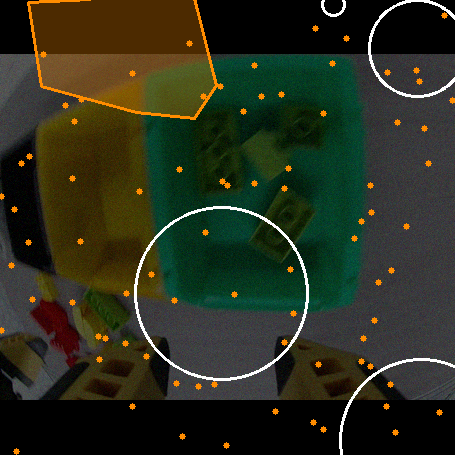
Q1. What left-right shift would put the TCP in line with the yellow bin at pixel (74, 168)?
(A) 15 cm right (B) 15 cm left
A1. B

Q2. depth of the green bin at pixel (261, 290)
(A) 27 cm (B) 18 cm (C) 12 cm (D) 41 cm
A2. B

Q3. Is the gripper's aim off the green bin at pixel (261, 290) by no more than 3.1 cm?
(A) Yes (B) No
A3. B

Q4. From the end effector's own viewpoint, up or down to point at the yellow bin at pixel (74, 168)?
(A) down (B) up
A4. B

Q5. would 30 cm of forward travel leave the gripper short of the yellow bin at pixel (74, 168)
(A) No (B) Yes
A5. A

